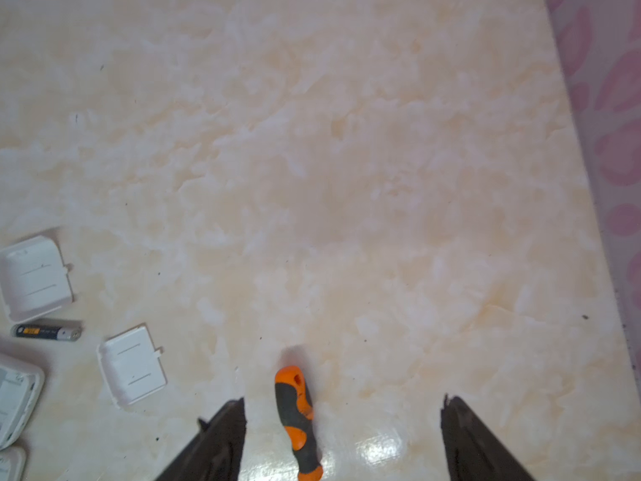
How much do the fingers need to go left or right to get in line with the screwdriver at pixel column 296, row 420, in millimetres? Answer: 30 millimetres to the left.
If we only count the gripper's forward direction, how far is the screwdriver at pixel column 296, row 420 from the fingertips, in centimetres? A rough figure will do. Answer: 7 centimetres.
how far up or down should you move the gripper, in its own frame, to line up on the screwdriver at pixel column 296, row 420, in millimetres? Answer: 108 millimetres down.
